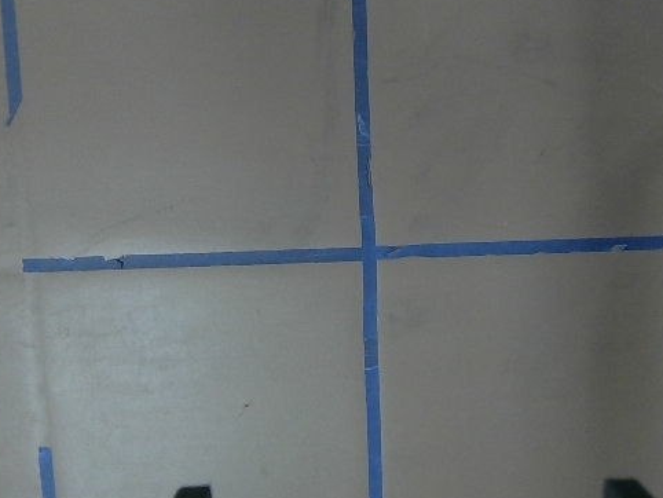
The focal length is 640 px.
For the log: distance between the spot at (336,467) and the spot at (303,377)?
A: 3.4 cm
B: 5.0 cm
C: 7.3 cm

C: 7.3 cm

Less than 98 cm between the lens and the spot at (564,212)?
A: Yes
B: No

A: Yes

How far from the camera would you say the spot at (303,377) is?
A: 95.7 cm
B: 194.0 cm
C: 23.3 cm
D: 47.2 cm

D: 47.2 cm

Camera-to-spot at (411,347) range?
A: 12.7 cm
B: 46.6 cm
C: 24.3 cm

B: 46.6 cm

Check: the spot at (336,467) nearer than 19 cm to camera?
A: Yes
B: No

B: No

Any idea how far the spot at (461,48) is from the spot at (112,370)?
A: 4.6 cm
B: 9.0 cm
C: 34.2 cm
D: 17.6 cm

C: 34.2 cm

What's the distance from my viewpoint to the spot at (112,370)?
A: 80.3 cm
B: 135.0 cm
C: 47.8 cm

C: 47.8 cm

